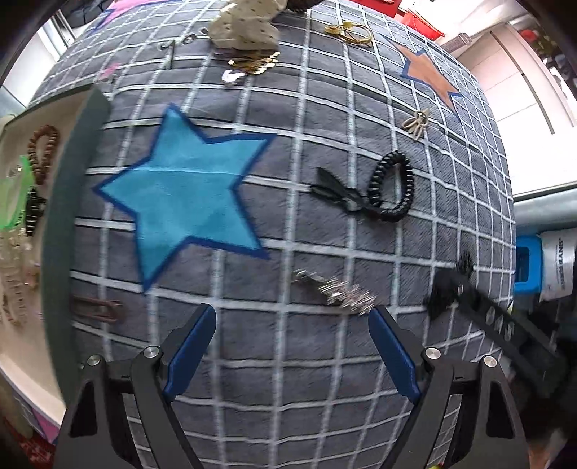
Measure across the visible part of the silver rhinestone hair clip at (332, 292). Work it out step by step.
True span ~ 1.9 cm
Edge pixels: (328, 304), (337, 278)
Span in the image = sqrt((337 - 328)**2 + (304 - 278)**2) = 28 px
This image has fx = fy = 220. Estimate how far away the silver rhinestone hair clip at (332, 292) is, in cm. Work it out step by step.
Distance = focal length * true span / span in the image = 220 * 1.9 / 28 = 14.9 cm
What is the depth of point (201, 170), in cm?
13.1
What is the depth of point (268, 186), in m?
0.140
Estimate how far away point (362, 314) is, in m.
0.150
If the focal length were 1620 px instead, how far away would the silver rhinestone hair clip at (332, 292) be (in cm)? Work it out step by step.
Distance = focal length * true span / span in the image = 1620 * 1.9 / 28 = 109.9 cm
